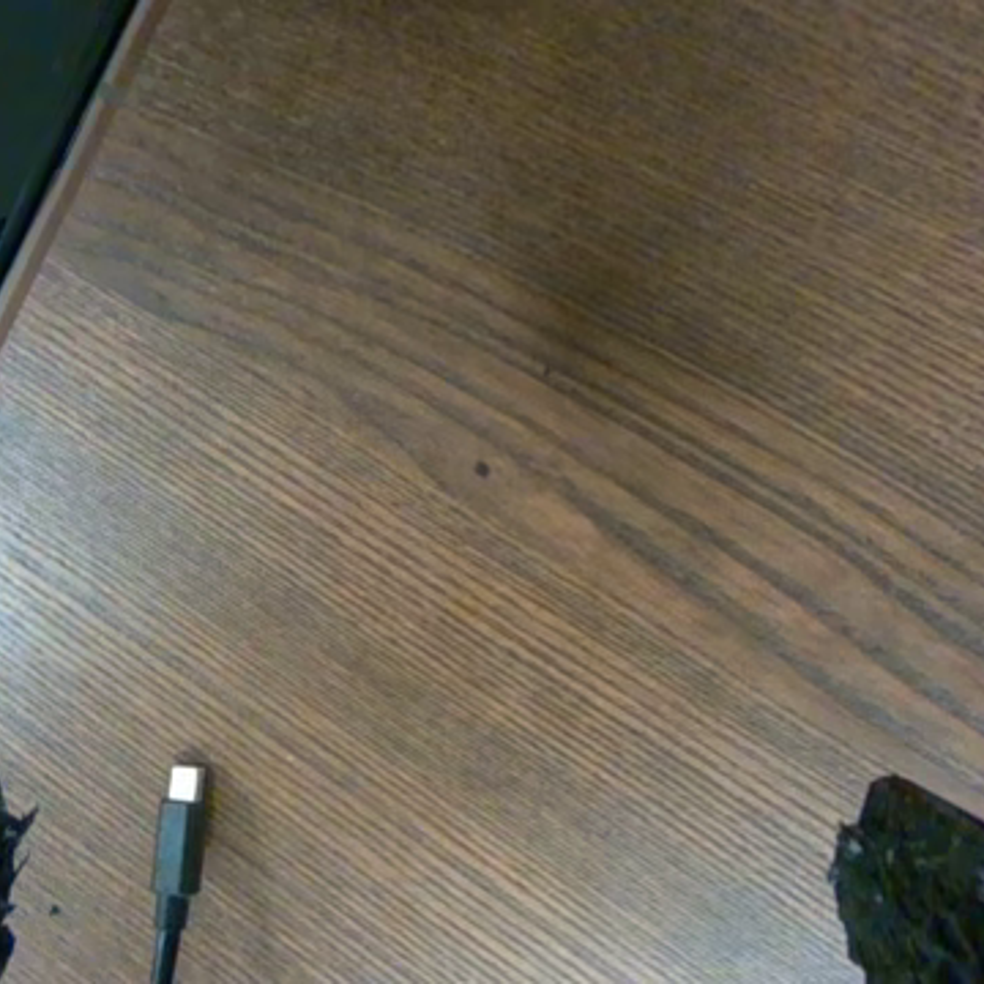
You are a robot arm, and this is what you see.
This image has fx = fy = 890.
Q: Estimate the left/right move needed to align the gripper with the thin charger located at [179, 832].
[1] right: 5.3 centimetres
[2] left: 5.3 centimetres
A: [2]
Q: The thin charger located at [179, 832]: how far in front of the fingers, along the direction the hand points?
[1] 6.2 centimetres
[2] 3.9 centimetres
A: [1]
Q: how far up or down should you move the gripper, in its own frame, to line up on the thin charger located at [179, 832]?
[1] up: 6.7 centimetres
[2] down: 6.7 centimetres
A: [2]
